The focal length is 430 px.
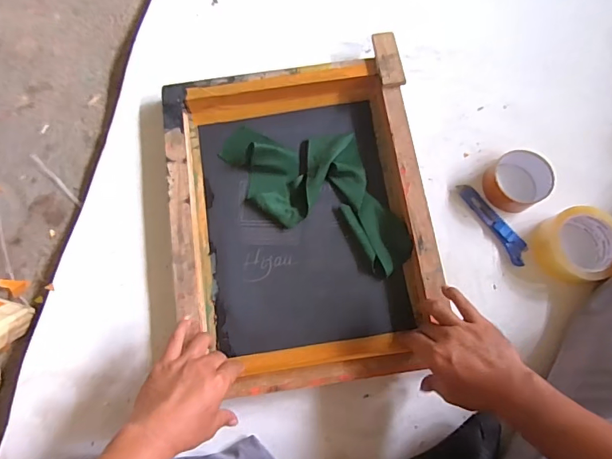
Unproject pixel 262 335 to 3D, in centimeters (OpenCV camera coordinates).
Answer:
(-6.1, 14.9, 61.0)

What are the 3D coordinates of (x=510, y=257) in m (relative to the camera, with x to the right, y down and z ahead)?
(0.290, 0.039, 0.616)

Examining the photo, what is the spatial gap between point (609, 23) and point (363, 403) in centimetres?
70.1

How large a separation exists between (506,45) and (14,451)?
3.011 ft

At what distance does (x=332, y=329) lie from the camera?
0.613 m

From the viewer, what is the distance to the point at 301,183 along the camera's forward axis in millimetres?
640

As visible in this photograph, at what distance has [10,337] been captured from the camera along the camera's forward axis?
0.576 meters

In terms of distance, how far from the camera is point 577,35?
0.698m

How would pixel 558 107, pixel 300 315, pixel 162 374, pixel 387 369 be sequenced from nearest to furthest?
pixel 162 374
pixel 387 369
pixel 300 315
pixel 558 107

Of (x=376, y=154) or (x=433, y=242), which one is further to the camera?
(x=376, y=154)

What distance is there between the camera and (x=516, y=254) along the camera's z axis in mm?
613

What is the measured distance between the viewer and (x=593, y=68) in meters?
0.688

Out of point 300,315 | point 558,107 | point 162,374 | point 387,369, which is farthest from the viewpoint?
point 558,107

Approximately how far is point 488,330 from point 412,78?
1.363 ft

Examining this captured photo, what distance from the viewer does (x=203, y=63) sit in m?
0.697

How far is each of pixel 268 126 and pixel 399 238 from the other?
0.870 feet

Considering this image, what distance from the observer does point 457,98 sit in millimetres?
689

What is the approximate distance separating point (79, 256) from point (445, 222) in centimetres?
53.6

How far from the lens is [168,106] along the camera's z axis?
25.40 inches

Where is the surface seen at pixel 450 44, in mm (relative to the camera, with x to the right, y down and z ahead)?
(236, -302, 710)

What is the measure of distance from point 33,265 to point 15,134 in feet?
0.695

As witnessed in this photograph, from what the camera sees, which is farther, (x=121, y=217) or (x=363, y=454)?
(x=121, y=217)

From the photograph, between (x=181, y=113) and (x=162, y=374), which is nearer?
(x=162, y=374)
